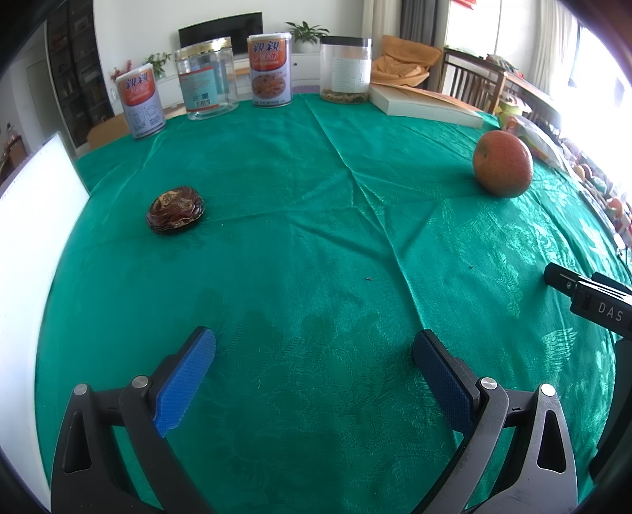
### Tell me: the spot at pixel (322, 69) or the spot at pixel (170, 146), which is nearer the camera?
The spot at pixel (170, 146)

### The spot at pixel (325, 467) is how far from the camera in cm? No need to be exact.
8 cm

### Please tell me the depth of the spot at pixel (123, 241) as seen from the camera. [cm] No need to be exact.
15 cm

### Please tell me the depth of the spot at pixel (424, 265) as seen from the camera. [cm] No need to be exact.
14 cm

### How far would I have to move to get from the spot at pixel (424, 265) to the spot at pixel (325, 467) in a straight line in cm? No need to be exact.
12 cm

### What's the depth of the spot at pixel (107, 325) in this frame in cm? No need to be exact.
11 cm

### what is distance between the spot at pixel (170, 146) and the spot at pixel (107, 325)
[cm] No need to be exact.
24 cm

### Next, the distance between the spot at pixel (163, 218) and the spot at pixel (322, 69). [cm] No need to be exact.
34 cm

